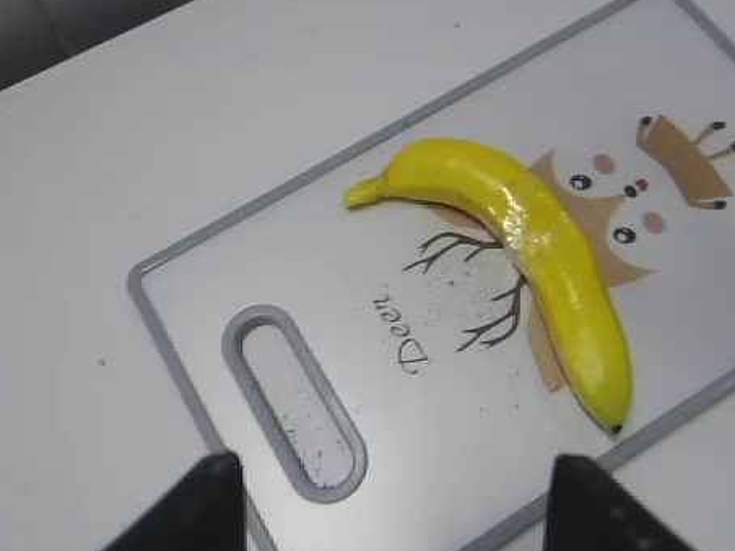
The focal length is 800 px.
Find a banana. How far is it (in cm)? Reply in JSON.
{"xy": [539, 254], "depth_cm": 39.4}
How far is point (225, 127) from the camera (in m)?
0.478
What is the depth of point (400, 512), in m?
0.385
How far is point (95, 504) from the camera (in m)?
0.404
